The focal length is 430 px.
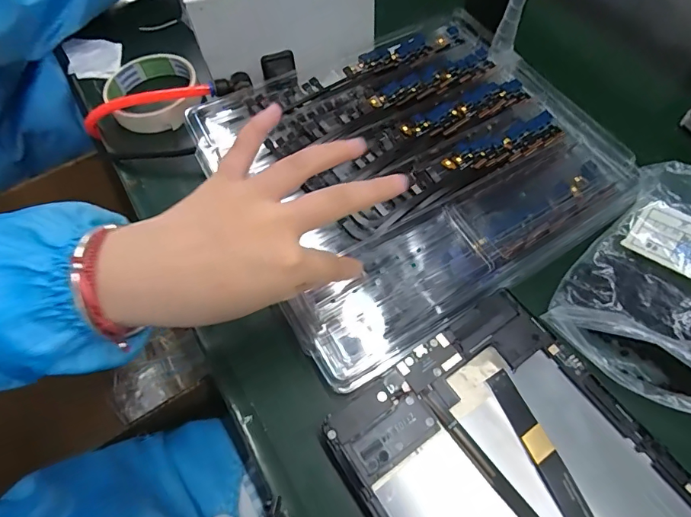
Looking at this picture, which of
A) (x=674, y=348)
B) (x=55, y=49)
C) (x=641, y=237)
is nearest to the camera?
(x=674, y=348)

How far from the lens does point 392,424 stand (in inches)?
9.75

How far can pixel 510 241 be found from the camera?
29.6cm

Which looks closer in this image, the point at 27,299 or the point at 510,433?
the point at 27,299

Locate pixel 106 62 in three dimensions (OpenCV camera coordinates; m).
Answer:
(-0.248, -0.204, 0.452)

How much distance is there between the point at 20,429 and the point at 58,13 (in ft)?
1.986

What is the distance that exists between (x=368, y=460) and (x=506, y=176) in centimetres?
21.3

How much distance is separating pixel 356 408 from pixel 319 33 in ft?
1.048

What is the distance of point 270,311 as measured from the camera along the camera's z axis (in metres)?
0.341

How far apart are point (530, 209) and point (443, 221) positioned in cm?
6.5

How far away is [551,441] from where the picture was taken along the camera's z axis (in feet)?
0.784

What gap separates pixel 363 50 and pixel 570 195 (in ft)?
0.685

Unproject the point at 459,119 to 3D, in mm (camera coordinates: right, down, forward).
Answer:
(89, -109, 336)

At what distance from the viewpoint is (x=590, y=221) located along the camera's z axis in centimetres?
30.7

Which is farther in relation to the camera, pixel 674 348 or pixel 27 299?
pixel 674 348

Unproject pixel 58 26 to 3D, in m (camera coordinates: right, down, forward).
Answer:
(-0.293, -0.237, 0.445)

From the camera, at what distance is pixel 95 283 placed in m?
0.205

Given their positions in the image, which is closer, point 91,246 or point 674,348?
point 91,246

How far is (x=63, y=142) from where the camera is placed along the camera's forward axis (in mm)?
658

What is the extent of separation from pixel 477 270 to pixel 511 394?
0.080 meters

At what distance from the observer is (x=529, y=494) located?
0.226 metres

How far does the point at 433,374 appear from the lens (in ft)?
0.852

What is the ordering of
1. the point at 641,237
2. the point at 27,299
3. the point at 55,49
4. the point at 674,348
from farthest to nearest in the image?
the point at 55,49 → the point at 641,237 → the point at 674,348 → the point at 27,299
